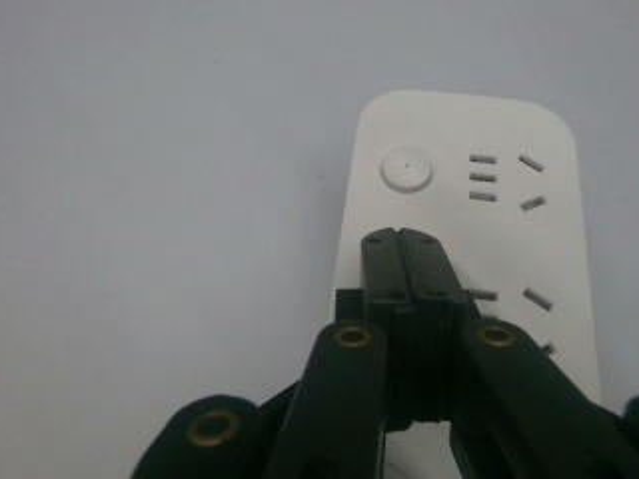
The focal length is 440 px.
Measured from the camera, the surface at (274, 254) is 15.2 cm away.
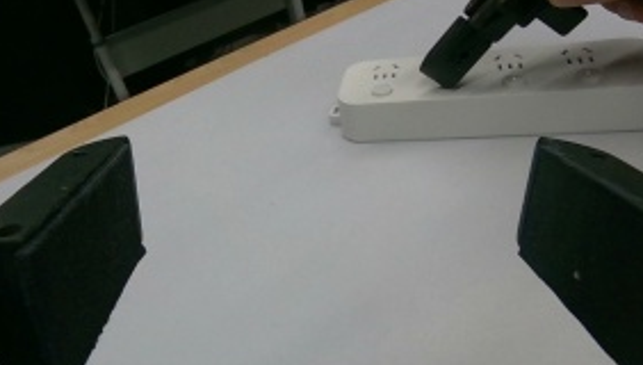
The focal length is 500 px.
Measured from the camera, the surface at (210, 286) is 27.1 cm away.
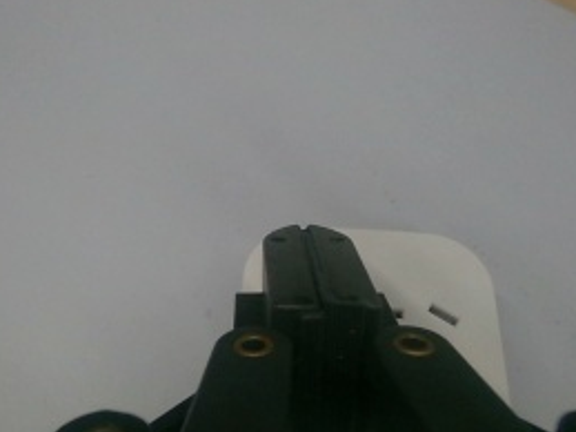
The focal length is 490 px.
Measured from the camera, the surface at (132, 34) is 22.9 cm away.
